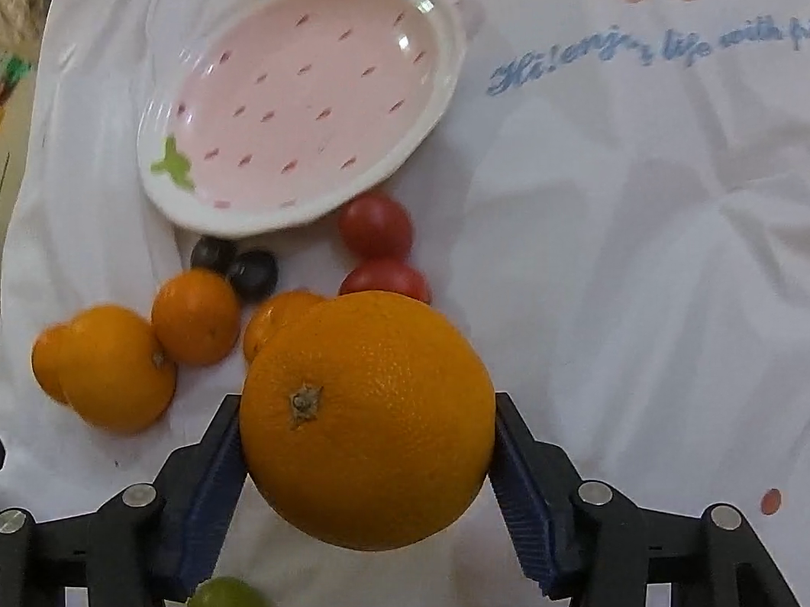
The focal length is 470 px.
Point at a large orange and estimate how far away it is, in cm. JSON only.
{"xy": [367, 421], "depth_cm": 8.6}
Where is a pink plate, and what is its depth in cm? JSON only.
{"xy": [424, 5], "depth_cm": 23.0}
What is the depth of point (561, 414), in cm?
15.1
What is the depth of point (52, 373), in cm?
20.3
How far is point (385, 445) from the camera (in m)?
0.086
